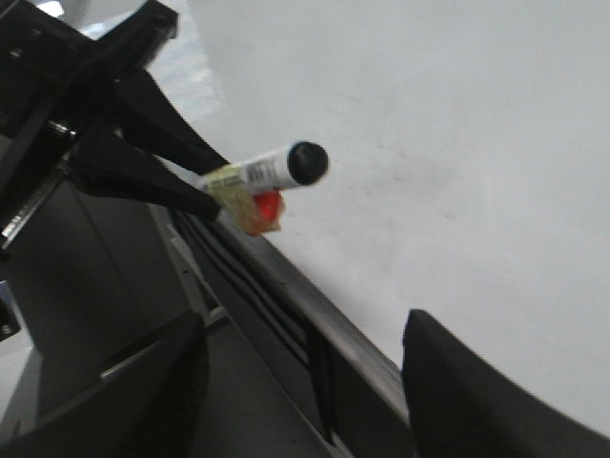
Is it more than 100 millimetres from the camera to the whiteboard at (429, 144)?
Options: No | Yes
Yes

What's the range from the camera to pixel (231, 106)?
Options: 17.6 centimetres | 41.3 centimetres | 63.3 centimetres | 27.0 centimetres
41.3 centimetres

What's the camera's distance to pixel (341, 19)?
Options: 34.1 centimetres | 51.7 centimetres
34.1 centimetres

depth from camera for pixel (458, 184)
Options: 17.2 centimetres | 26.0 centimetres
26.0 centimetres

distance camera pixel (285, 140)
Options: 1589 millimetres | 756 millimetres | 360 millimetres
360 millimetres

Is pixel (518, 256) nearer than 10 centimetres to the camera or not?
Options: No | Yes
No

